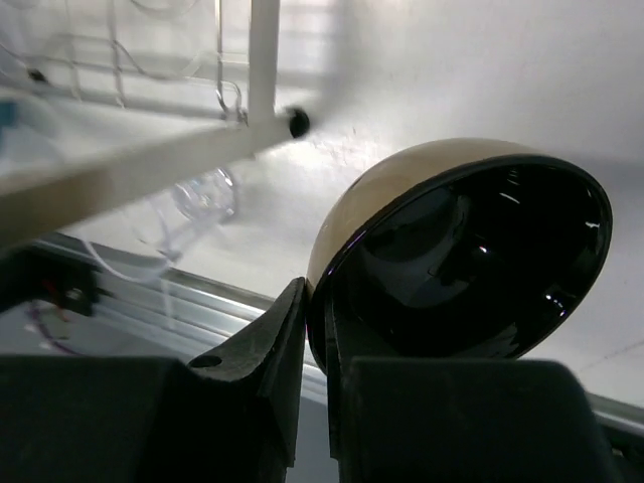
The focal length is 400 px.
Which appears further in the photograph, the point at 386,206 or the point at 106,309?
the point at 106,309

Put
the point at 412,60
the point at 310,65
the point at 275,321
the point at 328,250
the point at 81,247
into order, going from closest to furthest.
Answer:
the point at 275,321
the point at 328,250
the point at 412,60
the point at 310,65
the point at 81,247

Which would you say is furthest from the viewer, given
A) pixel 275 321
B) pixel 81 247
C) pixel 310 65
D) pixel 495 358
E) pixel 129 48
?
pixel 81 247

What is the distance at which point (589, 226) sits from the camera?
0.478 feet

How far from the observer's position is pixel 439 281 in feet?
0.629

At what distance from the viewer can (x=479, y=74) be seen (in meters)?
0.230

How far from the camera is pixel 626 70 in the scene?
0.206 meters

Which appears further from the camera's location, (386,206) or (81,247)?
(81,247)

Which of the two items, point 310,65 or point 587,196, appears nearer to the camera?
point 587,196

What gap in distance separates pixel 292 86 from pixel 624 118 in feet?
0.654

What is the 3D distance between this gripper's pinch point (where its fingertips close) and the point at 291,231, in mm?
175

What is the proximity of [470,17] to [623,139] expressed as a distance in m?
0.109

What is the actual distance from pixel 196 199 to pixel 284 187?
87mm

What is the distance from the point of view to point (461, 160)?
0.116m

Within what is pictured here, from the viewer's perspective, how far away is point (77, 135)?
359 millimetres

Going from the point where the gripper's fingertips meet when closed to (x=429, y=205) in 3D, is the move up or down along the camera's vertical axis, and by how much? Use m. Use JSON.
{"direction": "up", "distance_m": 0.034}

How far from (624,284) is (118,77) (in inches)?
15.62

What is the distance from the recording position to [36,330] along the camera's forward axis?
52.1 cm

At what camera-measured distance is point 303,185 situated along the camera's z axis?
0.300 m

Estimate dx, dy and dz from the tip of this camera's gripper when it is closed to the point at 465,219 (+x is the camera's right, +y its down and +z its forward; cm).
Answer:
(6.8, -2.8, 3.5)

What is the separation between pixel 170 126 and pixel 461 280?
0.846ft

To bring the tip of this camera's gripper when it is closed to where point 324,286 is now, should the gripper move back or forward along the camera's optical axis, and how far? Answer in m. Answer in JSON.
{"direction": "back", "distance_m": 0.027}

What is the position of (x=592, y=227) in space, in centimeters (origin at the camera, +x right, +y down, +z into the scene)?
(9.7, -0.4, 14.5)

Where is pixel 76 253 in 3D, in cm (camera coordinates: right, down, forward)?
(-27.6, 1.5, 42.8)

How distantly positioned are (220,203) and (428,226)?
8.00 inches

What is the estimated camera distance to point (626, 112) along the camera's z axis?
212 millimetres

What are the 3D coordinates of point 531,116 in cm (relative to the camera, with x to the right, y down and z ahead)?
(11.8, -7.2, 22.9)
